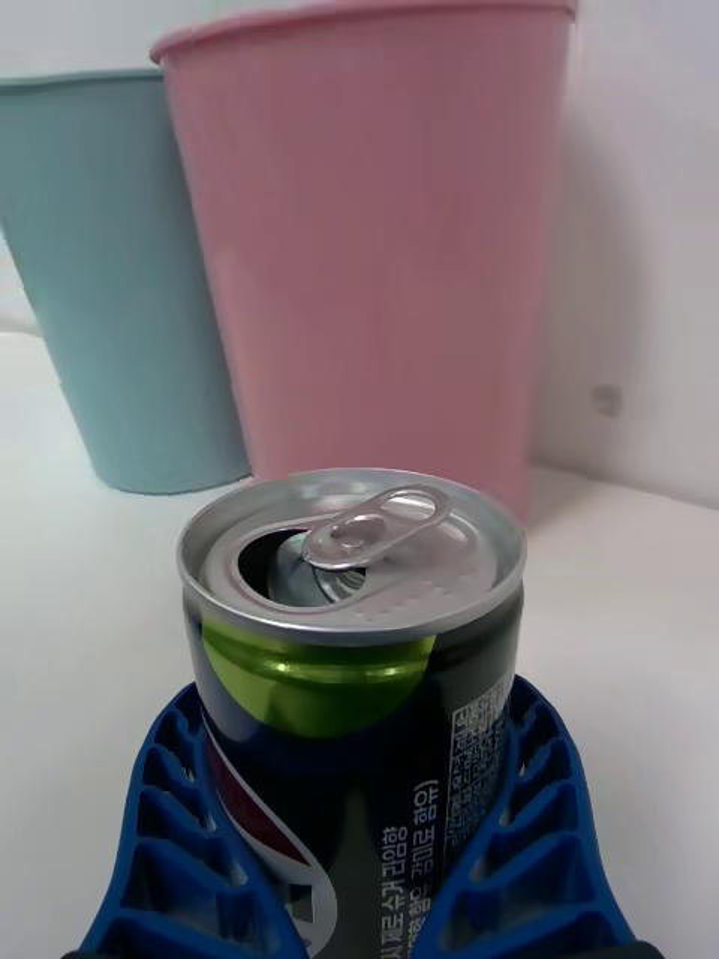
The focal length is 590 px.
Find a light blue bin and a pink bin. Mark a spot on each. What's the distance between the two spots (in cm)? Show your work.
Light blue bin: at (96, 212), depth: about 28.5 cm
Pink bin: at (373, 234), depth: about 20.0 cm
Offset in the image plane: about 14.1 cm
Depth offset = 28.5 - 20.0 = 8.5 cm
Total distance = sqrt(offset in the image plane^2 + depth offset^2) = sqrt(14.1^2 + 8.5^2) = 16.5 cm
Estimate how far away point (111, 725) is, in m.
0.226
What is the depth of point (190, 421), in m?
0.351
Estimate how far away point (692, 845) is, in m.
0.172
